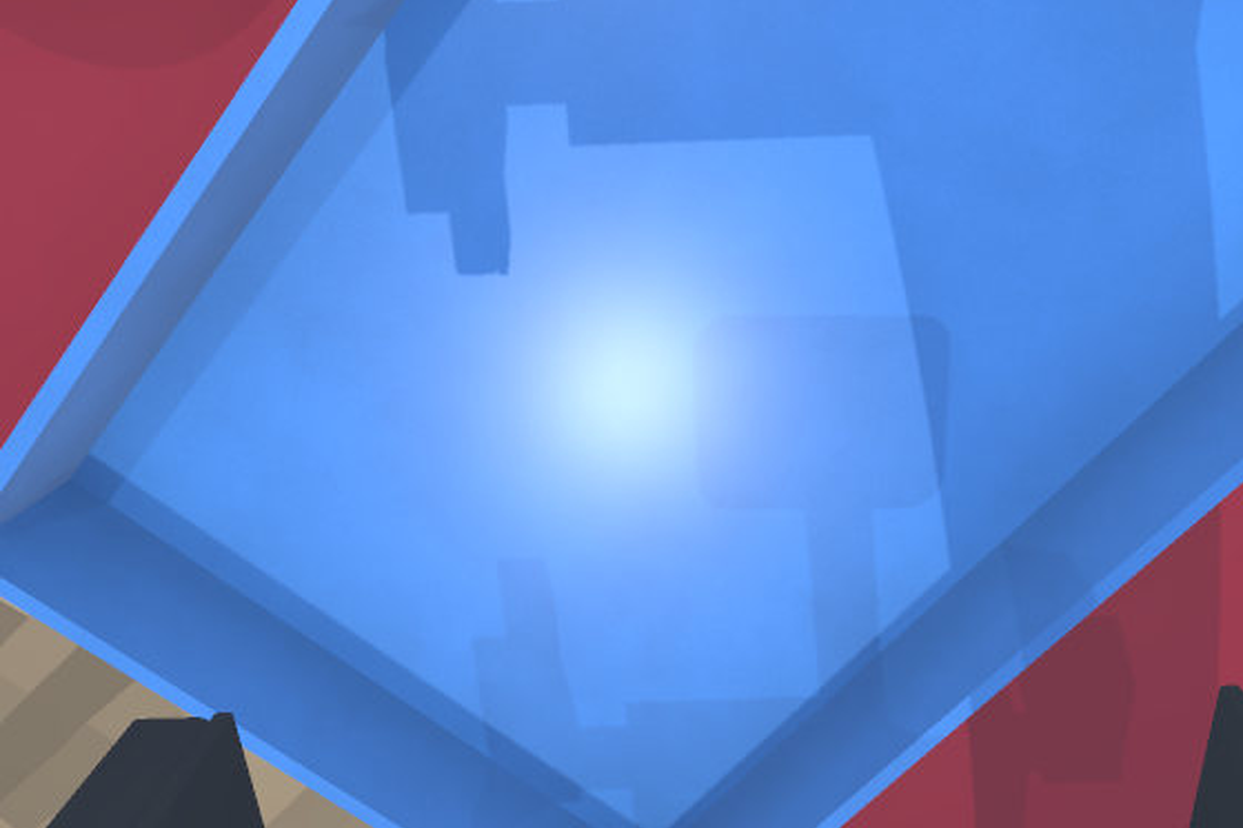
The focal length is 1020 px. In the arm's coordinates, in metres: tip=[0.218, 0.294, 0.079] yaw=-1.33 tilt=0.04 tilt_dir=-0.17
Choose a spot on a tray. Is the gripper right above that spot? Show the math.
Tray: pixel (702, 387)
Spot straight below the gripper: (707, 401)
Gap right in the picture ≈ -0.001 m
Gap up in the picture ≈ 0.003 m
Picture right, in the arm's axes = (cos(yaw), sin(yaw)) = (cos(-1.33), sin(-1.33)) = (0.238, -0.971)
Picture up, in the arm's axes = (-sin(yaw), cos(yaw)) = (0.971, 0.238)
Move = gap right · picture right + gap up · picture up = -0.001 · (0.238, -0.971) + 0.003 · (0.971, 0.238) = (0.003, 0.002) m
New position = tip + move = (0.218, 0.294) + (0.003, 0.002) = (0.221, 0.296) m
Distance to move = √(0.003² + 0.002²) = 0.004 m
Lined up (within 0.02 m)? 0.004 < 0.02, so yes
